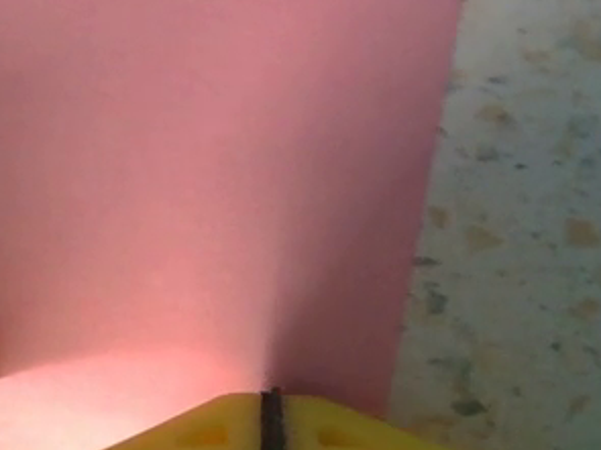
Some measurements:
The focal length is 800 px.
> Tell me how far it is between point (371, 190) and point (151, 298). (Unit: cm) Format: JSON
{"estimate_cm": 3.1}
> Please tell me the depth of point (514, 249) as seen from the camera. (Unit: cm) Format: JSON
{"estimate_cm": 7.8}
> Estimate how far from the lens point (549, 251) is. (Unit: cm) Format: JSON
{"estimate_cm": 7.6}
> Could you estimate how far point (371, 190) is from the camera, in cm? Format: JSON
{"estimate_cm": 8.2}
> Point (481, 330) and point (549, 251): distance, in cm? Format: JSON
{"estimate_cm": 1.1}
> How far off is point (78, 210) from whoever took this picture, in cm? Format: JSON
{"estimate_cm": 9.5}
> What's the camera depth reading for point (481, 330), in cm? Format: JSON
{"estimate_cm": 8.2}
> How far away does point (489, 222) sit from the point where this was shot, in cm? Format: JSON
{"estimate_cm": 7.8}
